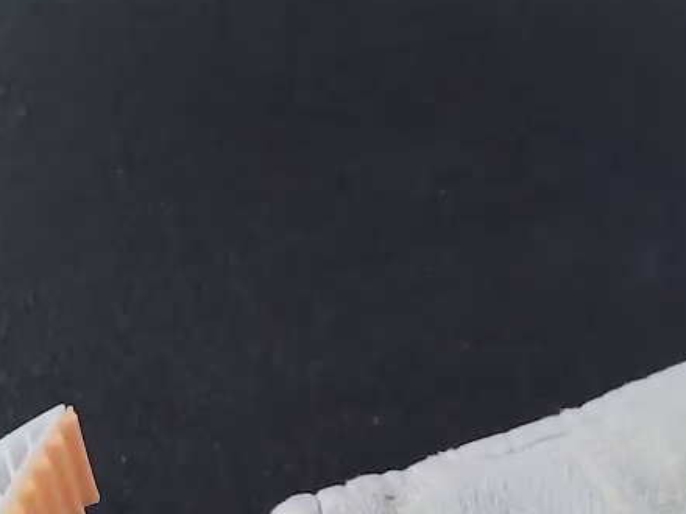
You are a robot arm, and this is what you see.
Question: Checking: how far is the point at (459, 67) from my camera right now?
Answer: 32.2 centimeters

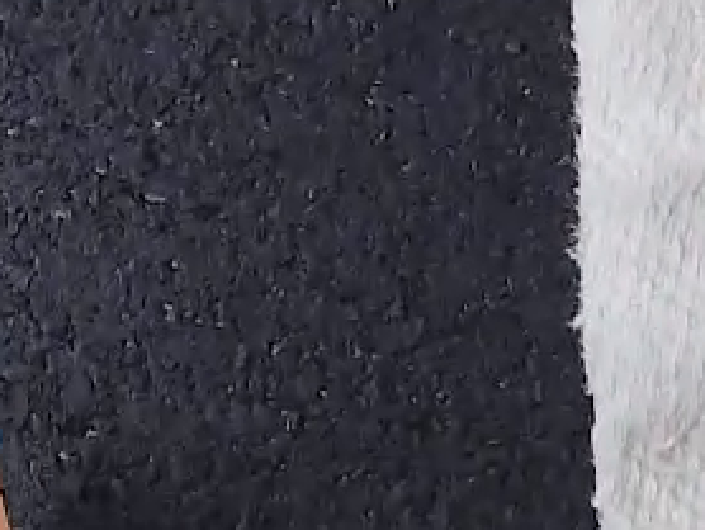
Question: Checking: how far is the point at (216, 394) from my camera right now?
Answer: 11.7 centimeters

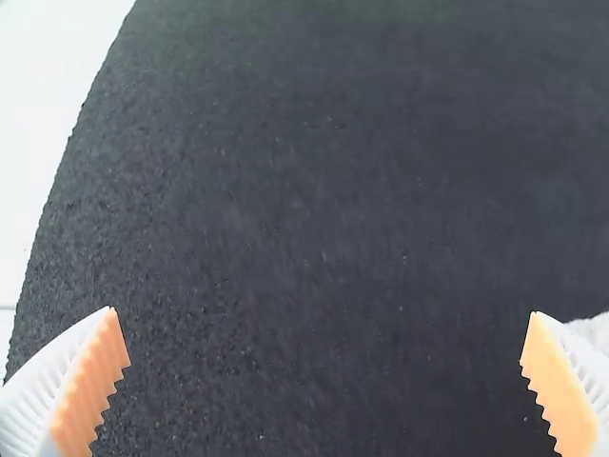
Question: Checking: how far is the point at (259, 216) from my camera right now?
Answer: 27.8 centimeters

